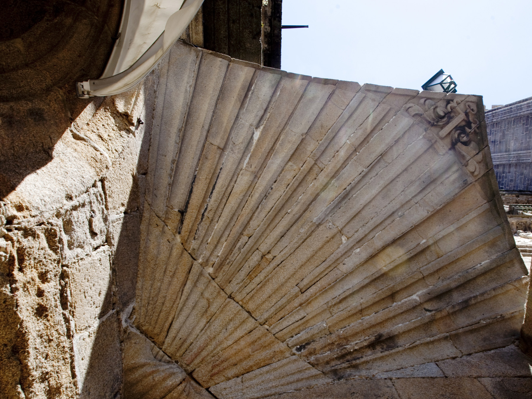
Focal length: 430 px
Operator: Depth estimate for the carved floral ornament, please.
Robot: Somewhere near 10.5 feet.
